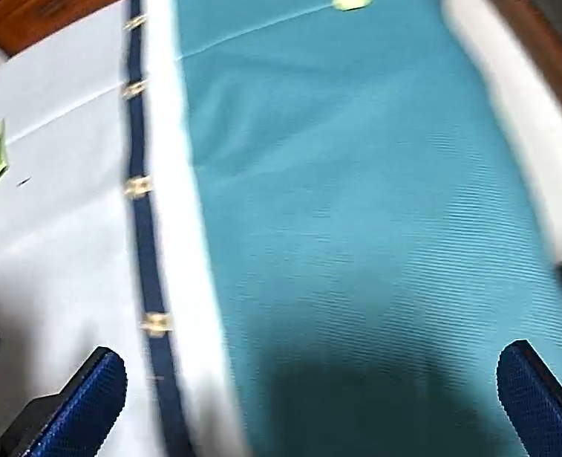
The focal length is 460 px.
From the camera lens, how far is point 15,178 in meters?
0.33

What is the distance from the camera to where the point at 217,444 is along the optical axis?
0.699 ft

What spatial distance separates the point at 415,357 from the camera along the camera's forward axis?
0.20m

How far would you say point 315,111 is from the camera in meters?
0.27

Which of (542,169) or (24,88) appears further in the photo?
(542,169)

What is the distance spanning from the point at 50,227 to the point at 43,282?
41 millimetres

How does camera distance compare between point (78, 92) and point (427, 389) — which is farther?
point (78, 92)

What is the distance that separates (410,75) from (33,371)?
30.8cm

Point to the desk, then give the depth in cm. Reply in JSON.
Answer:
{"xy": [59, 160], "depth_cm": 32.3}

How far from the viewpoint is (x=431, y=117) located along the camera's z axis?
24.6cm

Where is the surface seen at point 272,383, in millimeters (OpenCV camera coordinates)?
(-5, 76, 218)

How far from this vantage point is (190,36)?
0.33 m

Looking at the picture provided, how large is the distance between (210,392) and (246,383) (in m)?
0.02

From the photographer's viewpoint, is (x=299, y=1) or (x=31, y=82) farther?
(x=31, y=82)

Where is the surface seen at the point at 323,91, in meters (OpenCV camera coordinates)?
(0.026, -0.085, 0.274)

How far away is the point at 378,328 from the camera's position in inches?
8.38

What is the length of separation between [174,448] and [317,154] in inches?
7.13

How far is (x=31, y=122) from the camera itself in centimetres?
35.6
